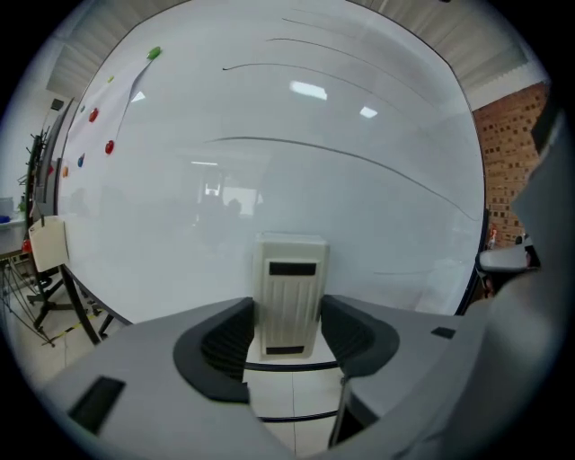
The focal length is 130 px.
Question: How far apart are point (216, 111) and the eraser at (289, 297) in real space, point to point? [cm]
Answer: 19.9 centimetres

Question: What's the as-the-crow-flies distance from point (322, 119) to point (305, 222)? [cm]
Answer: 11.8 centimetres

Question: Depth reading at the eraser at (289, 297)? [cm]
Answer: 9.0 centimetres

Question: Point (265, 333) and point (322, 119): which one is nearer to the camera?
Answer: point (265, 333)

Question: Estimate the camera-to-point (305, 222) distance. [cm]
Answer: 13.4 centimetres

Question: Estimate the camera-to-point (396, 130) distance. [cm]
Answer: 13.0 centimetres

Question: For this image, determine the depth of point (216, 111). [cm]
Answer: 11.3 centimetres

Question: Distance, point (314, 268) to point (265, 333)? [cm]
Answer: 6.8 centimetres

